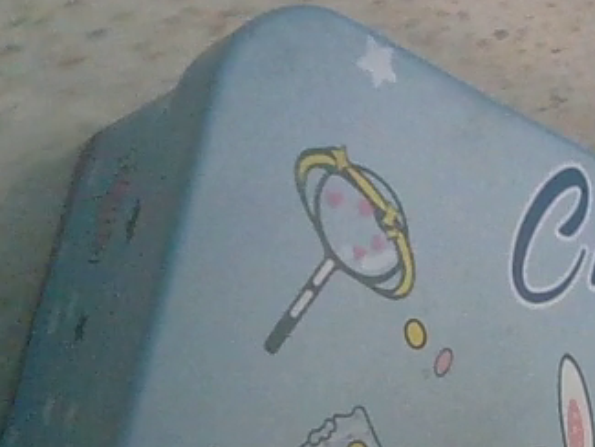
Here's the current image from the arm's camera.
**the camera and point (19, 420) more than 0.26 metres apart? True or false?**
false

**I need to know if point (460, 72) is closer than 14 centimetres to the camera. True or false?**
false

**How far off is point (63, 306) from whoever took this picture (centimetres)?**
roughly 12.1 centimetres

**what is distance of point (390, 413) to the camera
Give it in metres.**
roughly 0.092 metres

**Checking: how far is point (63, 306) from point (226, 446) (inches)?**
roughly 2.0 inches

